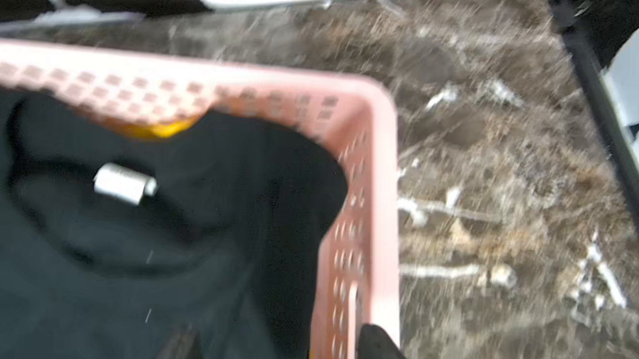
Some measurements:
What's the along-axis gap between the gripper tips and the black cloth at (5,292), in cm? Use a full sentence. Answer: Only counting the approach direction, the black cloth is forward of the fingertip plane by 5.7 centimetres.
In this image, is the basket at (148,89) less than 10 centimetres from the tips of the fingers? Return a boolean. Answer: False
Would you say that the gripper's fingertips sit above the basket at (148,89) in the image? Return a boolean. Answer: False.
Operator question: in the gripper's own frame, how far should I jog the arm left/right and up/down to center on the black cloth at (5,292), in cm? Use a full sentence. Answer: The sideways and vertical offset from the gripper's axis to the black cloth at (5,292) is 14.1 centimetres left and 4.9 centimetres down.
